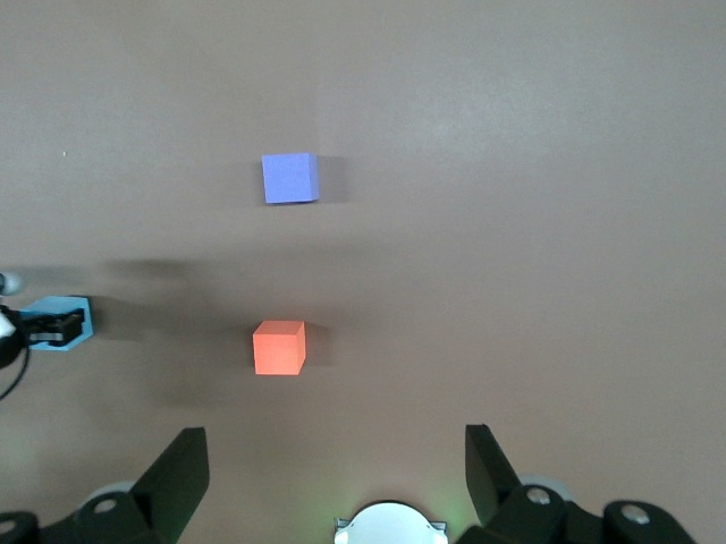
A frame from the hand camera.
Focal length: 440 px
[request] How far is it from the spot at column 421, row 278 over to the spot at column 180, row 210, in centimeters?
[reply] ~36.2cm
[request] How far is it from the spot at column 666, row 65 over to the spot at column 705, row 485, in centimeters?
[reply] ~62.4cm
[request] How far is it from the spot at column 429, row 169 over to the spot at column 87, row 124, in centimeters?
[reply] ~48.6cm
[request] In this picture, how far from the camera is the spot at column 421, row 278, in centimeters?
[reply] It's about 63.3cm away.
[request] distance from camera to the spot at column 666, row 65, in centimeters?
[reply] Maybe 54.6cm.
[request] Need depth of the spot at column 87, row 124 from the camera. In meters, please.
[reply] About 0.617m from the camera.
